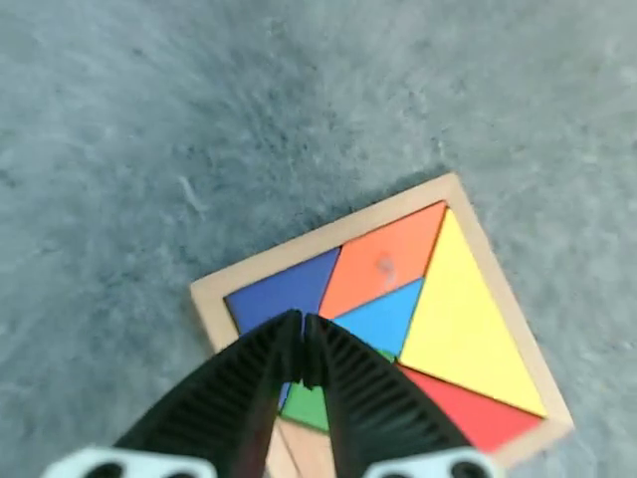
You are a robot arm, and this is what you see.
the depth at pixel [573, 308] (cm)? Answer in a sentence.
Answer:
The camera depth at pixel [573, 308] is 20.8 cm.
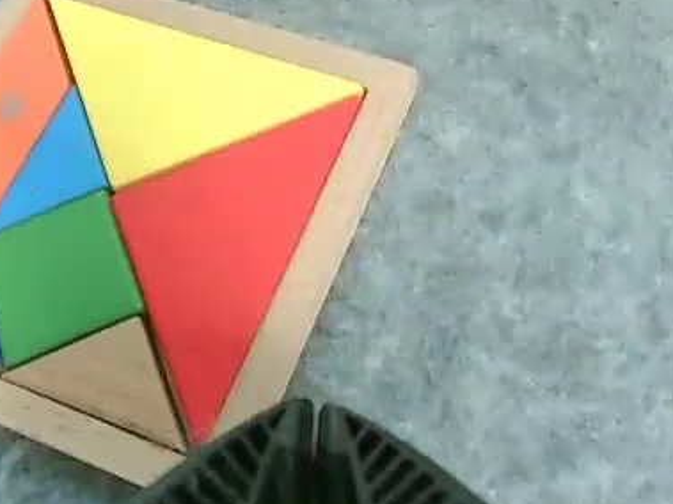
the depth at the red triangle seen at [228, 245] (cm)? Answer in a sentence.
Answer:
The camera depth at the red triangle seen at [228, 245] is 19.5 cm.
